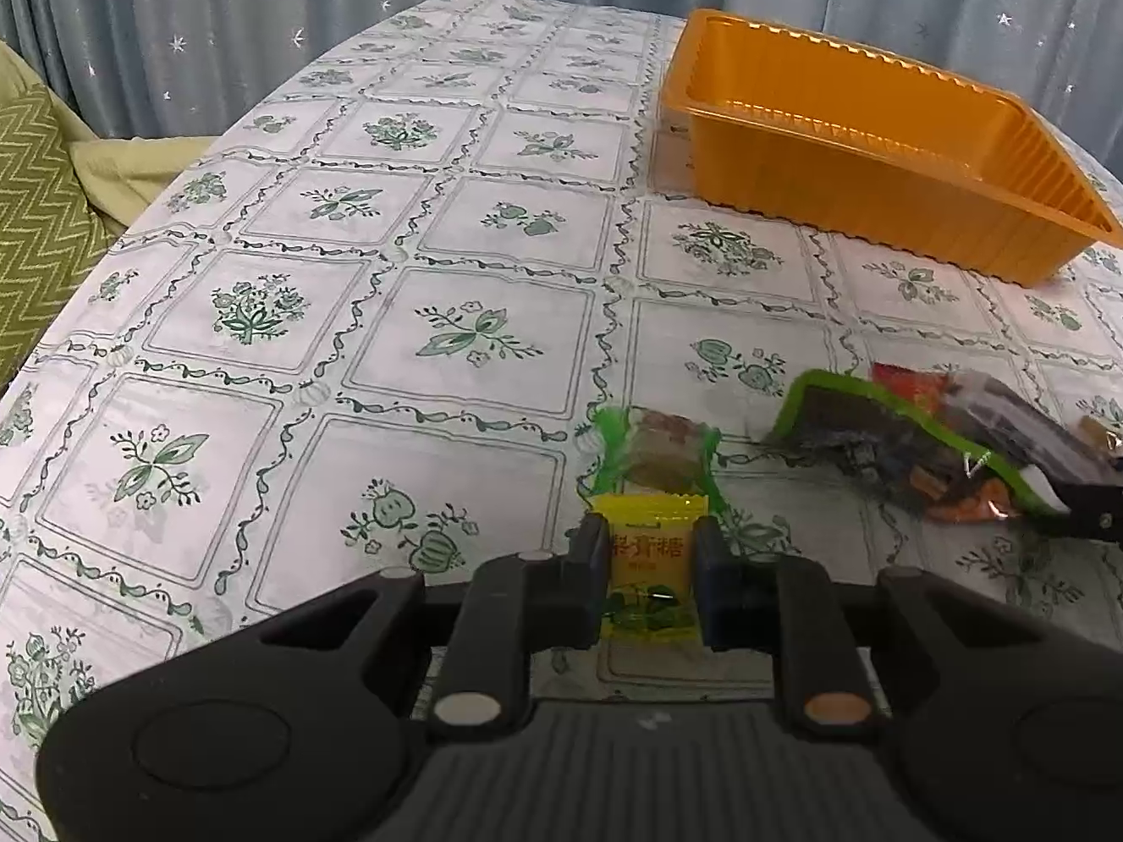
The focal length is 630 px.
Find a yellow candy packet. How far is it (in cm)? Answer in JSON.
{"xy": [648, 602], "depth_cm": 13.8}
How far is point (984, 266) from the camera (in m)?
0.33
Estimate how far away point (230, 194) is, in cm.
28.6
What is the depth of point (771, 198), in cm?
32.0
